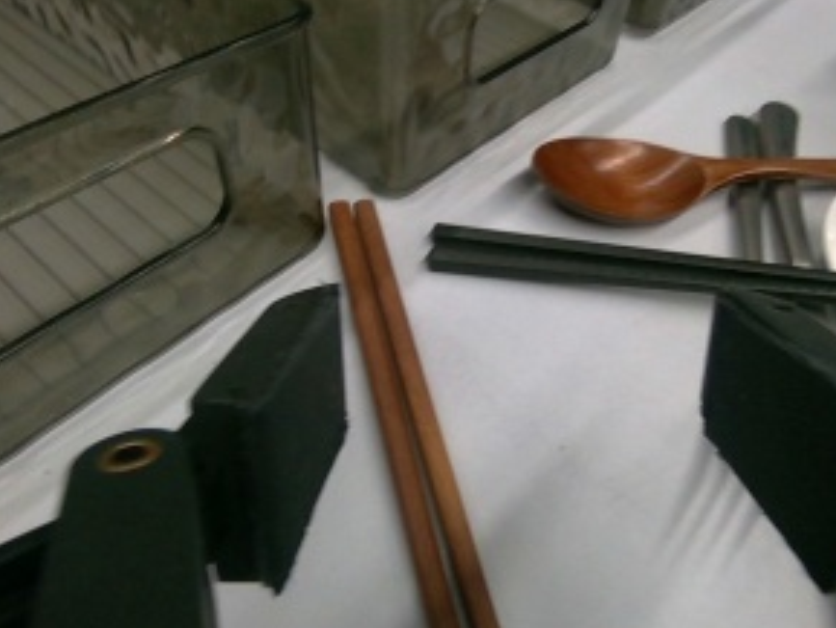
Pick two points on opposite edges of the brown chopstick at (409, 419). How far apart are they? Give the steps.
True size: about 1.4 cm
Opposite edges: (382, 427), (435, 413)
Size in the image = sqrt((435 - 382)^2 + (427 - 413)^2) = 55 px
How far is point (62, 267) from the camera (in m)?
0.188
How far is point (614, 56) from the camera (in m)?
0.302
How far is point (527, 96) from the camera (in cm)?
25.1
